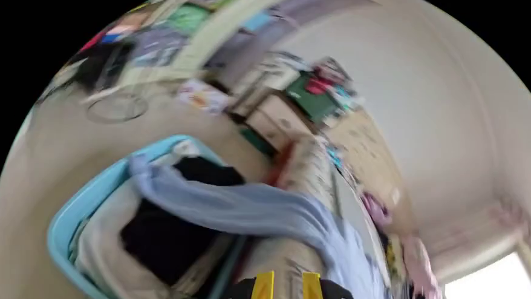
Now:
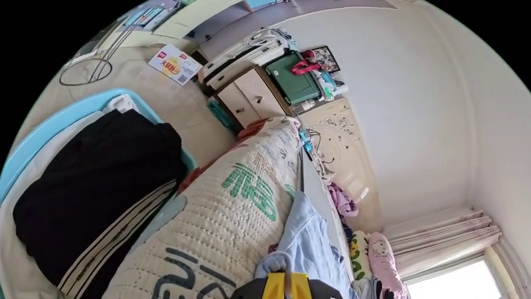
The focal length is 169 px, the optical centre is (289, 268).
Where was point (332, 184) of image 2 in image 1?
[365, 193]
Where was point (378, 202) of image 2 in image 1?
[410, 206]
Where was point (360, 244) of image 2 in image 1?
[395, 249]
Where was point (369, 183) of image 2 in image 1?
[399, 188]
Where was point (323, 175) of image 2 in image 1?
[355, 186]
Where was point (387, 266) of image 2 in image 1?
[422, 268]
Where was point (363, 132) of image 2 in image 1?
[387, 139]
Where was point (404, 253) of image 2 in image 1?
[440, 253]
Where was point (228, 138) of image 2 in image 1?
[264, 161]
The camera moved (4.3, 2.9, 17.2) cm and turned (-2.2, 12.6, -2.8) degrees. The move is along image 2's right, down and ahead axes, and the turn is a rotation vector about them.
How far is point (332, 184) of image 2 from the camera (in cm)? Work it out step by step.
Same point in image 1: (365, 193)
Lens distortion: too large to triangulate
Estimated depth ~ 193.5 cm
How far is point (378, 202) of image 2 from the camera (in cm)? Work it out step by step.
Same point in image 1: (410, 206)
Lens distortion: too large to triangulate
Estimated depth ~ 222.6 cm
